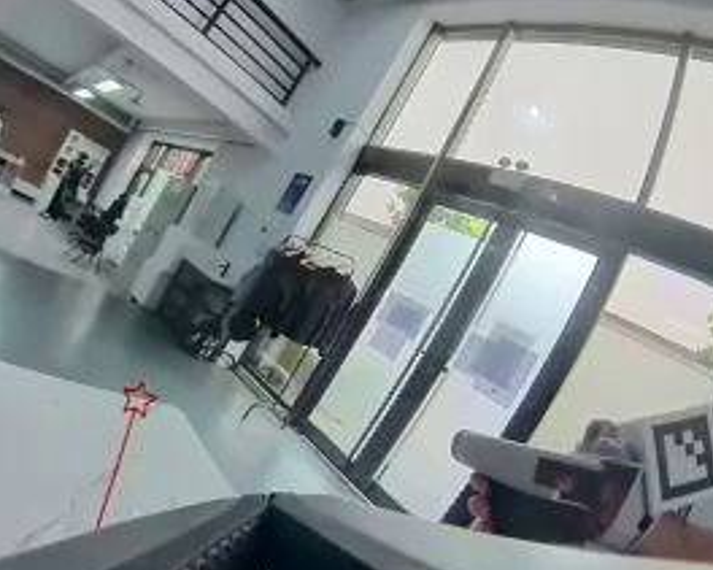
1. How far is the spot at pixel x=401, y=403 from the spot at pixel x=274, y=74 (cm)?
403.0 centimeters
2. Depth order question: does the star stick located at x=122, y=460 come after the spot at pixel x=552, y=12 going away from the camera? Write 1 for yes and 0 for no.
0
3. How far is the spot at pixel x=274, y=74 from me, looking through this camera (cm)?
463.5 centimeters
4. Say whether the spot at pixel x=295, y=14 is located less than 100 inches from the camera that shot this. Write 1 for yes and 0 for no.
0
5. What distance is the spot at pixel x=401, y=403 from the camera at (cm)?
314.2 centimeters
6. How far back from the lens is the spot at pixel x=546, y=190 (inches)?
123.3 inches
